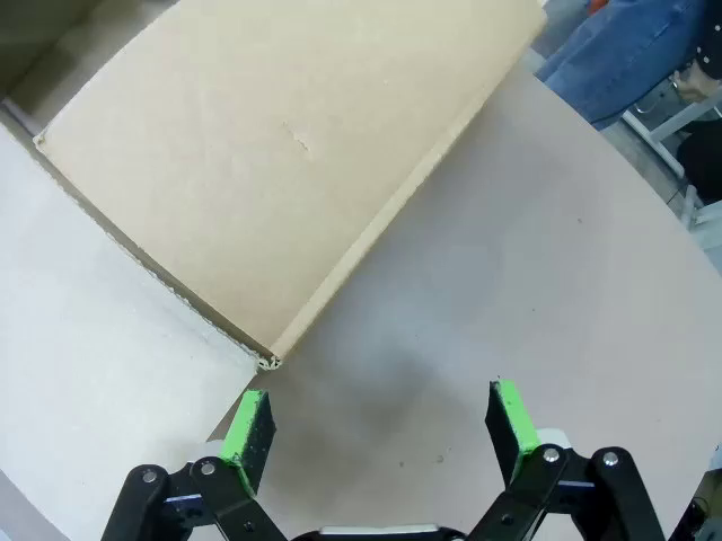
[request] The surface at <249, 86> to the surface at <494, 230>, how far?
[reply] 20.0 cm
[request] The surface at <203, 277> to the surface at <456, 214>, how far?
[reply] 19.1 cm
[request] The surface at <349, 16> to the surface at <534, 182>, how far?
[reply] 20.1 cm
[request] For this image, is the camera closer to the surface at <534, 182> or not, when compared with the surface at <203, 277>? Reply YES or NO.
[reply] NO
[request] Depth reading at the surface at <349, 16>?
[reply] 14.6 cm
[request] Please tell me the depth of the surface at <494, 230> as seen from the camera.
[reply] 27.7 cm
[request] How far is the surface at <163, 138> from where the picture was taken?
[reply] 12.5 cm
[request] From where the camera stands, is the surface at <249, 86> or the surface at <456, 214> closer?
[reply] the surface at <249, 86>
